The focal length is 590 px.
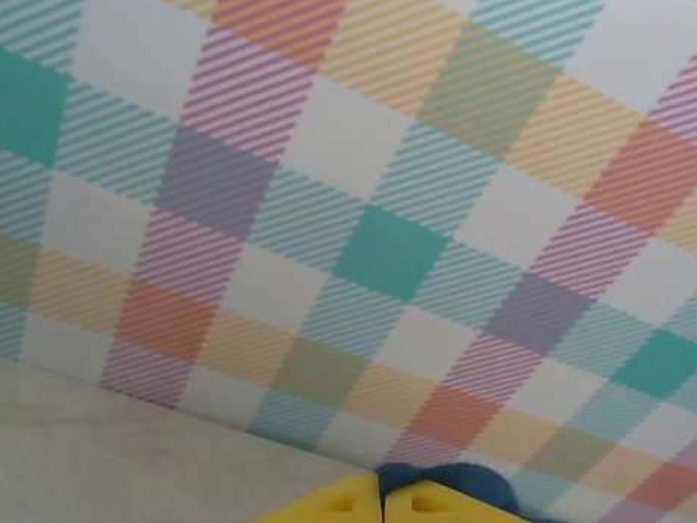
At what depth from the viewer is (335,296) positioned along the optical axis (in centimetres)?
59.3

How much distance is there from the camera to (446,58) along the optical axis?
0.46 m

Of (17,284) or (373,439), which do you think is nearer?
(17,284)

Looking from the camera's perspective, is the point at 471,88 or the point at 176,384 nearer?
the point at 471,88

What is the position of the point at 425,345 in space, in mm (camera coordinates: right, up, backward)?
(84, -91, -628)

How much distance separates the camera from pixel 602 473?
0.75m

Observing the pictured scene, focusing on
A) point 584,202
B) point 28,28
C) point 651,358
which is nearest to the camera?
point 28,28

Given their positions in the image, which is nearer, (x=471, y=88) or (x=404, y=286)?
(x=471, y=88)

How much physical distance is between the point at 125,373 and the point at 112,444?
0.08 metres

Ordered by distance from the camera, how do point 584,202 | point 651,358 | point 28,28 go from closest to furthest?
point 28,28 → point 584,202 → point 651,358

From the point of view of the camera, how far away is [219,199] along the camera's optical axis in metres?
0.53

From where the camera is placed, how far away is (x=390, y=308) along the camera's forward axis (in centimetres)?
59.9

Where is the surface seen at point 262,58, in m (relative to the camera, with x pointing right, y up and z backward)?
(-0.066, 0.157, -0.464)

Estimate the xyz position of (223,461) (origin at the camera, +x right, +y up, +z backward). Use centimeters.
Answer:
(-14.1, -22.6, -65.8)

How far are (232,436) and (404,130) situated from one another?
0.41 meters

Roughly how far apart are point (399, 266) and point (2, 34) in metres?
0.38

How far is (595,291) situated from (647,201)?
107mm

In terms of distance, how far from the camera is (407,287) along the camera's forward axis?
58.5 centimetres

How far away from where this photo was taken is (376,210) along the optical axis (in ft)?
1.76

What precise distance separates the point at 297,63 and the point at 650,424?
1.948ft

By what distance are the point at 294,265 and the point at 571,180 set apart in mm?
269

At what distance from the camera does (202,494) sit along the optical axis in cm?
61.7

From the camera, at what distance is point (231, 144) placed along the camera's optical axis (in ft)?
1.66
